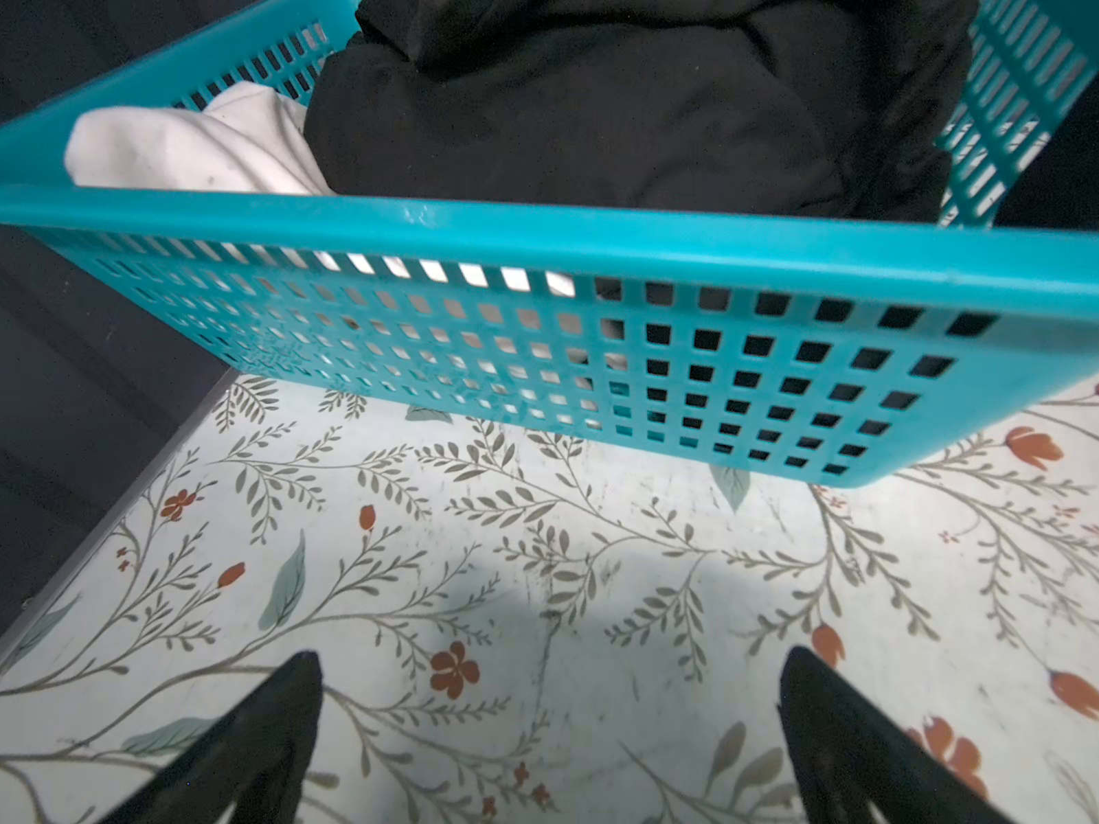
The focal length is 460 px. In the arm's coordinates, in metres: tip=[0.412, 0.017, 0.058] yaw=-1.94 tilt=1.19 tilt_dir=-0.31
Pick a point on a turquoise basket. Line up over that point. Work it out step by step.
Turquoise basket: pixel (792, 347)
Spot straight below the gripper: (566, 723)
Error right in the picture ≈ 0.057 m
Error up in the picture ≈ 0.048 m
Picture right, in the arm's axes = (cos(yaw), sin(yaw)) = (cos(-1.94), sin(-1.94)) = (-0.361, -0.933)
Picture up, in the arm's axes = (-sin(yaw), cos(yaw)) = (0.933, -0.361)
Move = error right × picture right + error up × picture up = 0.057 × (-0.361, -0.933) + 0.048 × (0.933, -0.361) = (0.024, -0.071) m
Goal = tip + move = (0.412, 0.017) + (0.024, -0.071) = (0.436, -0.054) m
Length of the move = √(0.024² + (-0.071)²) = 0.075 m
Lined up before moving (within 0.02 m)? 0.075 ≥ 0.02, so no
